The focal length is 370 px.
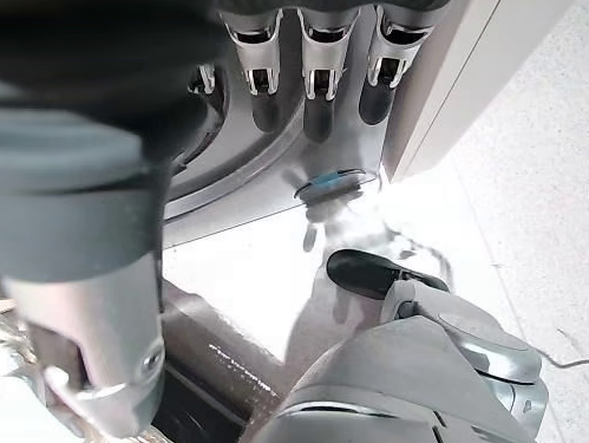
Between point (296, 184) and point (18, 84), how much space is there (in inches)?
18.85

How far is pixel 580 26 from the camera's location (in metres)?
0.599

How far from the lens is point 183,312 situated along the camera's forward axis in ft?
2.133

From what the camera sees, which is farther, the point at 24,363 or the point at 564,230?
the point at 564,230

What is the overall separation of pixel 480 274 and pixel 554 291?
0.099m

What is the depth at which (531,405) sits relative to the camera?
0.856ft

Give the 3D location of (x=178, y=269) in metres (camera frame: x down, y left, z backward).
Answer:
(0.087, 0.210, -0.662)

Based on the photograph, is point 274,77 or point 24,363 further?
point 24,363

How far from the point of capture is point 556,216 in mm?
579

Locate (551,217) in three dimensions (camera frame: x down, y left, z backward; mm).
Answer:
(-6, -380, -580)

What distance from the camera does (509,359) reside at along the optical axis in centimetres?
26.1

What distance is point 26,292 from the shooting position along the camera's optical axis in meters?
0.064

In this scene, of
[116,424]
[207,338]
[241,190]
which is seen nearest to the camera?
[116,424]

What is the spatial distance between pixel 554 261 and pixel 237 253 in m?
0.486

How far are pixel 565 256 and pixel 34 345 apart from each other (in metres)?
0.672

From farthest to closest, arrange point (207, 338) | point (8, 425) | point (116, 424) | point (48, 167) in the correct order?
point (207, 338) → point (8, 425) → point (116, 424) → point (48, 167)

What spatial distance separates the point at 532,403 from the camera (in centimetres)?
26.2

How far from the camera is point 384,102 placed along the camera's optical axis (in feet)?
0.567

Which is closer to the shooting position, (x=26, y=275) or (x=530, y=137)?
(x=26, y=275)

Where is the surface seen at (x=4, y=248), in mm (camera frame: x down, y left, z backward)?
(4, 47, -58)

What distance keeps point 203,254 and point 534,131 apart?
568 mm

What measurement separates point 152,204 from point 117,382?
4.4cm

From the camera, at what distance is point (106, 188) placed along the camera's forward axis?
0.056m
